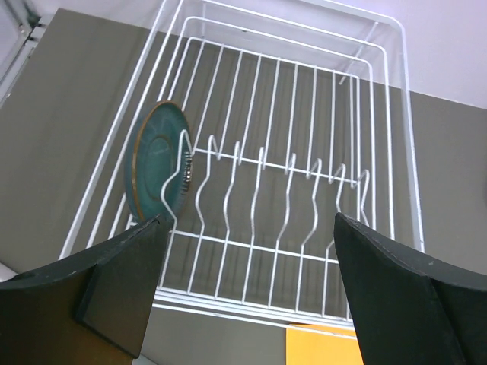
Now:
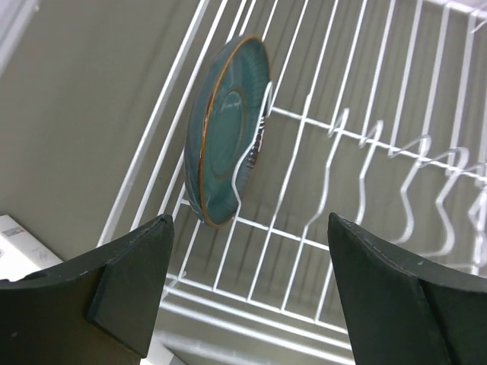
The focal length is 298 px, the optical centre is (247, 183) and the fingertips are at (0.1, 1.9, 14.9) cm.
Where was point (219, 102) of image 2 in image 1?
[147, 145]
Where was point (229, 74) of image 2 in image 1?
[152, 126]
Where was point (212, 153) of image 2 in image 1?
[147, 182]
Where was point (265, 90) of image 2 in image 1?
[181, 133]
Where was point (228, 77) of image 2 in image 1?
[151, 127]
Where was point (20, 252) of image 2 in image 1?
out of view
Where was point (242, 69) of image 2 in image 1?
[164, 123]
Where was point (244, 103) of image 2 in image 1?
[171, 146]
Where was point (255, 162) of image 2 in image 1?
[187, 190]
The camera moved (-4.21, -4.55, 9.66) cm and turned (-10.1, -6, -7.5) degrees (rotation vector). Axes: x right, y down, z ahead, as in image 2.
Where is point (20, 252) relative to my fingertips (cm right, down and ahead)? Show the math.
In image 1: out of view, so can't triangulate
Depth by eye ≈ 23.9 cm
Right of the camera ≈ -18.5 cm
Down from the camera ≈ 5.6 cm
From the fingertips = (right, down, depth) − fingertips = (-18.5, 5.6, 23.9) − (0.1, 1.9, 14.9) = (-18.6, 3.7, 9.0) cm
Between the fingers? no
